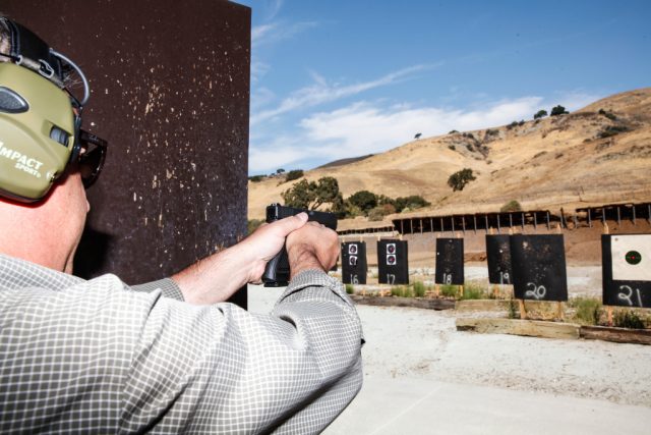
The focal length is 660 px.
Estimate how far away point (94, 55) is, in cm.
84.8
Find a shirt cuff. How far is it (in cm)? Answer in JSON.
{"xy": [163, 286], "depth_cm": 80.6}
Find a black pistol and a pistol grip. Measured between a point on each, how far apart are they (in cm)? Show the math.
Black pistol: at (281, 258), depth: about 90.6 cm
Pistol grip: at (277, 271), depth: about 89.7 cm
Difference across the image: about 1.8 cm
Depth difference = 90.6 - 89.7 = 0.9 cm
Total distance = sqrt(difference across the image^2 + depth difference^2) = sqrt(1.8^2 + 0.9^2) = 2.0 cm
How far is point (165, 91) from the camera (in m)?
0.916
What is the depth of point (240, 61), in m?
1.013
